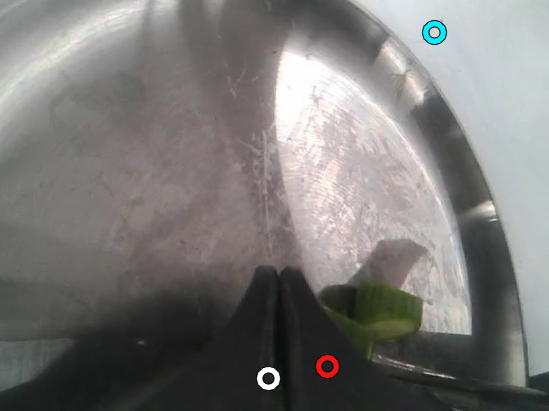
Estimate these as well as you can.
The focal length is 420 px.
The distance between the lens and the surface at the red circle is 71 mm.
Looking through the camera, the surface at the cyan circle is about 241 mm away.
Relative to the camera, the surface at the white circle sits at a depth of 68 mm.
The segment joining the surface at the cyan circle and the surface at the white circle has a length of 229 mm.
